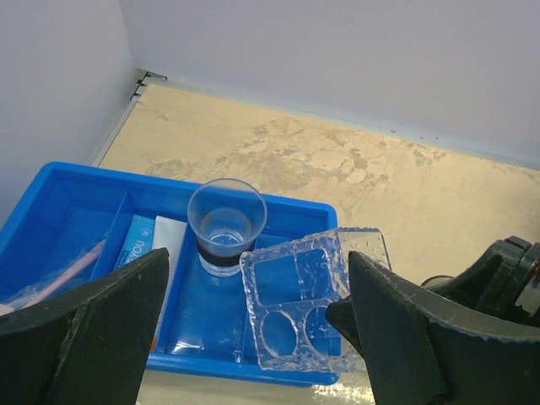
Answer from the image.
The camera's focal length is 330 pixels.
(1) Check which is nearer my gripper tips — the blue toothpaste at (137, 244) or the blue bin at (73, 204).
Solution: blue toothpaste
